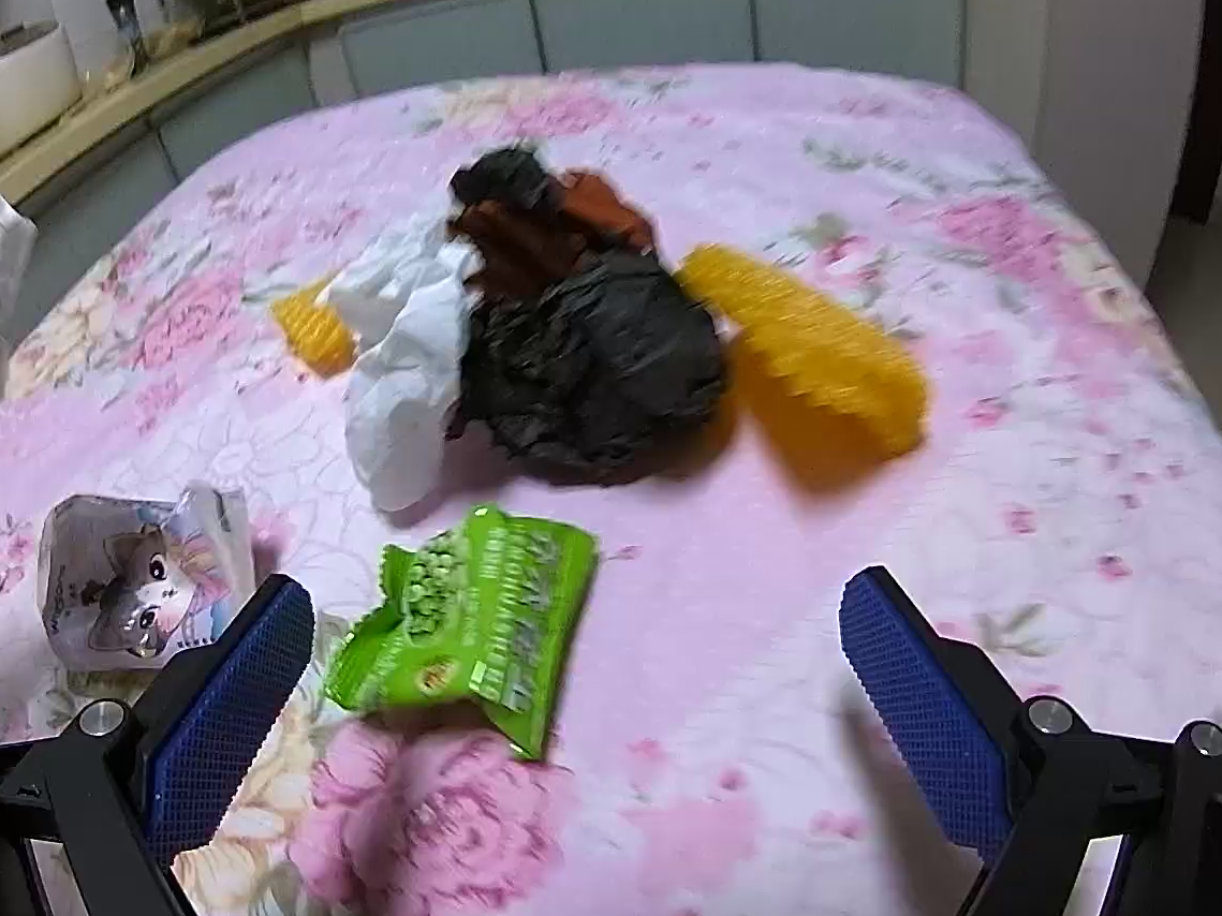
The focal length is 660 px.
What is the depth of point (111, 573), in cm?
15.5
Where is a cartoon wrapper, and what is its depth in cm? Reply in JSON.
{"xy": [144, 586], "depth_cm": 15.4}
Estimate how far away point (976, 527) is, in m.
0.151
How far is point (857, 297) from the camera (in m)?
0.232
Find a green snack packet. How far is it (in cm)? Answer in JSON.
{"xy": [476, 629], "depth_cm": 13.4}
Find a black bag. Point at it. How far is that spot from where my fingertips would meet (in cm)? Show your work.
Where the fingertips would meet: at (581, 580), depth ≈ 12.9 cm
Black bag: at (594, 382), depth ≈ 17.4 cm
Forward = object depth − fingertip depth = 17.4 − 12.9 = 4.5 cm
Right of the fingertips ≈ 0.4 cm
Down from the fingertips ≈ -4.1 cm
Total distance = √(forward² + right² + down²) = √(4.5² + 0.4² + (-4.1)²) = 6.1 cm
